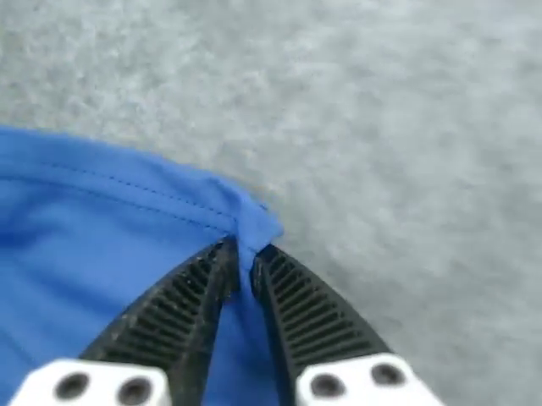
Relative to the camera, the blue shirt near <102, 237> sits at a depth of 13 centimetres.
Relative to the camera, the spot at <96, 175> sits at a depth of 13 centimetres.
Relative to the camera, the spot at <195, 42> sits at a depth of 13 centimetres.
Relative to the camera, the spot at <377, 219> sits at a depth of 14 centimetres.
